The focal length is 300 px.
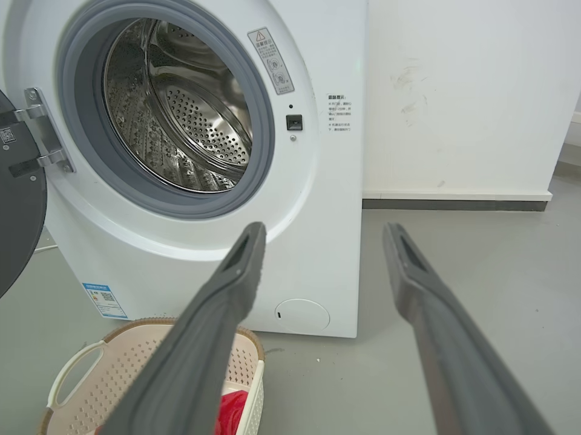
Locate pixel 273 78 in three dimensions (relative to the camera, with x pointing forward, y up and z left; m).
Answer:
(0.402, 0.186, 0.023)

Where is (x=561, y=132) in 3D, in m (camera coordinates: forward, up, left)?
(0.854, 0.271, -0.860)

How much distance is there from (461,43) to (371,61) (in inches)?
10.13

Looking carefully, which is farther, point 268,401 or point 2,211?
point 268,401

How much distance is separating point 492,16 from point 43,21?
3.277 ft

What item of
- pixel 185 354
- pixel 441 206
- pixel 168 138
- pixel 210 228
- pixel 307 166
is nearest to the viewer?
pixel 185 354

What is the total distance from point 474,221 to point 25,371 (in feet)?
4.293

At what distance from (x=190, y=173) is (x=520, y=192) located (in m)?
1.078

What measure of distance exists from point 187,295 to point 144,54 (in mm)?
619

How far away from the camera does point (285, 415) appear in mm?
553

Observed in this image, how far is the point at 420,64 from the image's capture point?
2.795 feet

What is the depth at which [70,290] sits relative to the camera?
3.004 feet

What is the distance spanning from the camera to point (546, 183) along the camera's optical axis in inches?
37.14

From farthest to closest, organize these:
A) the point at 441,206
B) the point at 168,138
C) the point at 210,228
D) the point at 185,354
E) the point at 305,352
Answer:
the point at 441,206, the point at 168,138, the point at 305,352, the point at 210,228, the point at 185,354

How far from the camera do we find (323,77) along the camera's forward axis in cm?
36.9

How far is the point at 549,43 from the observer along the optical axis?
753mm

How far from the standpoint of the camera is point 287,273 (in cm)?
56.4

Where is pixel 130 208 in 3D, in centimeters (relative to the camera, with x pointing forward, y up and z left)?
(57.6, 1.7, 29.4)

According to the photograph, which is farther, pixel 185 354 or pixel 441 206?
pixel 441 206

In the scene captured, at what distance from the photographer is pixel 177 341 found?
0.069m

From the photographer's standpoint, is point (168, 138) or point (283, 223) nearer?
point (283, 223)

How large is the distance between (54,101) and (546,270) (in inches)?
45.98

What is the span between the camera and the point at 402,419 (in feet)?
1.702
